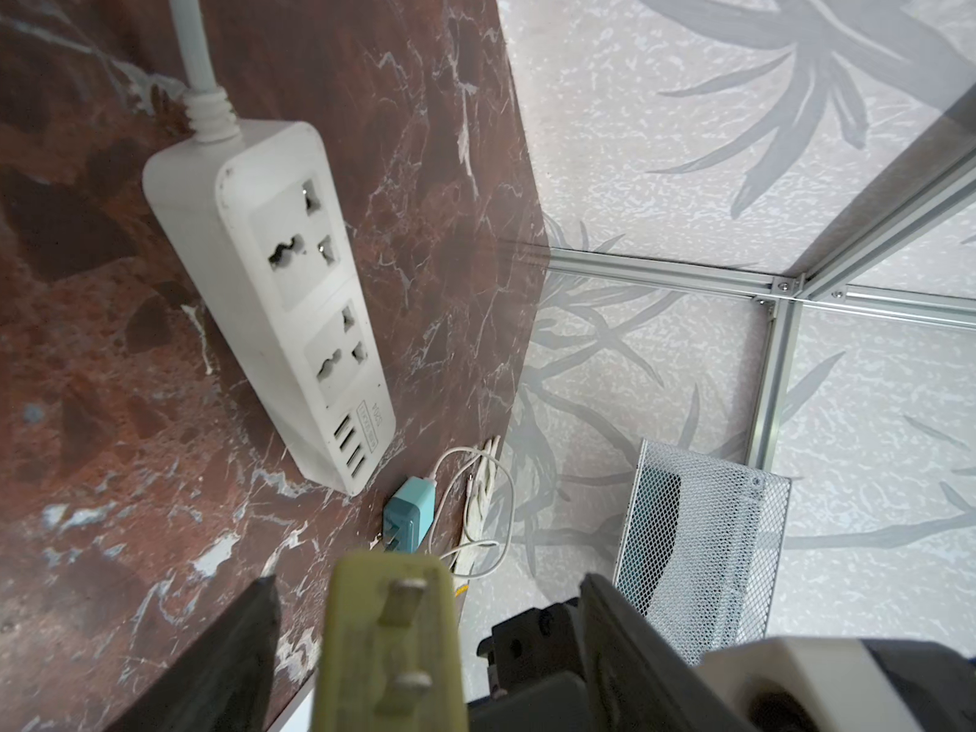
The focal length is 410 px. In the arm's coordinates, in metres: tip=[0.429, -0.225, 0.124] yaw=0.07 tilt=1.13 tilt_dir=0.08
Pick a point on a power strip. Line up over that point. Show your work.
Power strip: pixel (242, 196)
Where the gripper would land: (134, 462)
Offset right in the picture ≈ 0.033 m
Offset up in the picture ≈ 0.076 m
Picture right, in the arm's axes = (cos(yaw), sin(yaw)) = (cos(0.07), sin(0.07)) = (0.998, 0.070)
Picture up, in the arm's axes = (-sin(yaw), cos(yaw)) = (-0.070, 0.998)
Move = offset right × picture right + offset up × picture up = 0.033 × (0.998, 0.070) + 0.076 × (-0.070, 0.998) = (0.028, 0.078) m
New position = tip + move = (0.429, -0.225) + (0.028, 0.078) = (0.457, -0.147) m
Length of the move = √(0.028² + 0.078²) = 0.083 m
Lined up to begin with (within 0.02 m)? 0.083 ≥ 0.02, so no
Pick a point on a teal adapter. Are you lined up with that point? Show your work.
Teal adapter: pixel (409, 512)
Where the gripper would land: (134, 462)
Offset right in the picture ≈ 0.148 m
Offset up in the picture ≈ -0.146 m
Picture right, in the arm's axes = (cos(yaw), sin(yaw)) = (cos(0.07), sin(0.07)) = (0.998, 0.070)
Picture up, in the arm's axes = (-sin(yaw), cos(yaw)) = (-0.070, 0.998)
Move = offset right × picture right + offset up × picture up = 0.148 × (0.998, 0.070) + (-0.146) × (-0.070, 0.998) = (0.158, -0.135) m
New position = tip + move = (0.429, -0.225) + (0.158, -0.135) = (0.587, -0.360) m
Length of the move = √(0.158² + (-0.135)²) = 0.208 m
Lined up (within 0.02 m)? 0.208 ≥ 0.02, so no
